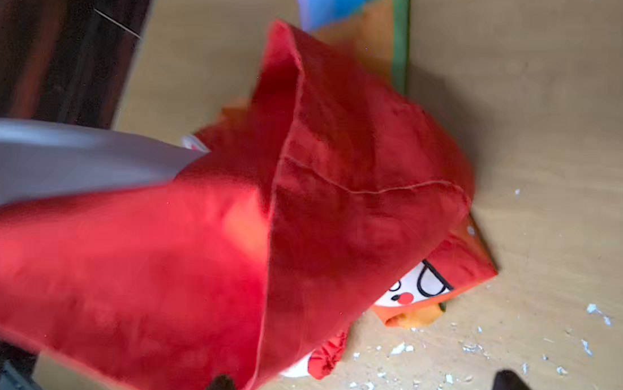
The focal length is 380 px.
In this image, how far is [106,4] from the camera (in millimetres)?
674

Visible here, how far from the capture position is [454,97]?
1.084 ft

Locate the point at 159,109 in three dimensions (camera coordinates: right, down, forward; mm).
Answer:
(-217, -119, 582)

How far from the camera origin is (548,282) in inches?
10.47

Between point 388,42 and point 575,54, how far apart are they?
0.160 meters

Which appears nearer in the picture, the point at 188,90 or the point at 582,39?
the point at 582,39

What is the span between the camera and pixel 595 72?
0.268m

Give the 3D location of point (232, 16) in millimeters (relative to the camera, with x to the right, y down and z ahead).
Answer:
(-105, -232, 531)

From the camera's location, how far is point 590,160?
0.262m

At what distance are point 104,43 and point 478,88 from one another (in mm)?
638

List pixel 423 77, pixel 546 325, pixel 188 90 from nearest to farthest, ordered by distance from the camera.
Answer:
pixel 546 325, pixel 423 77, pixel 188 90

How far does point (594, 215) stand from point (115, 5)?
29.98 inches

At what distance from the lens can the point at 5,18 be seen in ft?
1.914

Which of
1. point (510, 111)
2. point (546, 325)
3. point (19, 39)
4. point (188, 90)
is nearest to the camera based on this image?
point (546, 325)

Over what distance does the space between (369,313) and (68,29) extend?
0.630 m

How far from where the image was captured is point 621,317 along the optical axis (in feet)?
0.780

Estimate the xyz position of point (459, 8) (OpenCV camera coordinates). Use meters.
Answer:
(0.144, -0.168, 0.342)

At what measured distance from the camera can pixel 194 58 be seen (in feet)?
1.841

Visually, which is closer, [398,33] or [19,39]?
[398,33]

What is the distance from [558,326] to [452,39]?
24.6cm

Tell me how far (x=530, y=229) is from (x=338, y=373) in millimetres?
205

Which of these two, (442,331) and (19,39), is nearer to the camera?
(442,331)

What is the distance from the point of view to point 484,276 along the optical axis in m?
0.276
